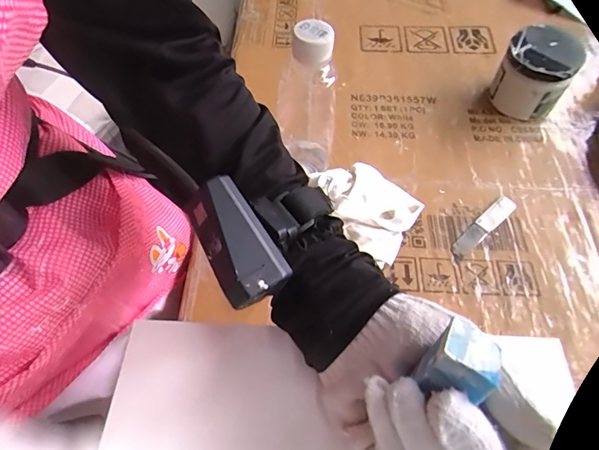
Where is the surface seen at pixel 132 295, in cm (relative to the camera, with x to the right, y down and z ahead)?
(-14.5, 6.1, 35.0)

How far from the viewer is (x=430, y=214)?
0.430 meters

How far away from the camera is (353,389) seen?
0.221 m

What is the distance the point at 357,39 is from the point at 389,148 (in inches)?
8.18

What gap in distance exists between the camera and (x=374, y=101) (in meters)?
0.518

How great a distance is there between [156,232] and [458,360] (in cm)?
27.6

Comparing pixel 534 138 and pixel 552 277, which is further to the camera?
pixel 534 138

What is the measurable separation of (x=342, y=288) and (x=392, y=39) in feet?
1.452

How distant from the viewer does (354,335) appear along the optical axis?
0.221m

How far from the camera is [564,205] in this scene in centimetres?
43.1

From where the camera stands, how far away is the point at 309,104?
1.240 ft

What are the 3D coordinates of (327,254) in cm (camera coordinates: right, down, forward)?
(1.7, 1.8, 24.2)

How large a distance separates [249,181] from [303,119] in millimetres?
185

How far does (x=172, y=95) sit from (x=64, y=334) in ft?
0.599

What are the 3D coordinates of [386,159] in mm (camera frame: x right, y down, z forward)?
(103, -77, 474)

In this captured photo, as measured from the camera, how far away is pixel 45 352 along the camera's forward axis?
274 millimetres

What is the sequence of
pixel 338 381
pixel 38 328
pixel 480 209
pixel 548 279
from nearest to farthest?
pixel 338 381 < pixel 38 328 < pixel 548 279 < pixel 480 209

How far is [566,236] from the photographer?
410mm

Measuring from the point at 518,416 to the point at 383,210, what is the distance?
249mm

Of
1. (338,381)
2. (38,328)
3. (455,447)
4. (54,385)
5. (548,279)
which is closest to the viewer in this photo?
(455,447)

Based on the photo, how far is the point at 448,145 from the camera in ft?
1.603

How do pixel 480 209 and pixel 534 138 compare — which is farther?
pixel 534 138

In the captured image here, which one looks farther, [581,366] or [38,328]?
[581,366]
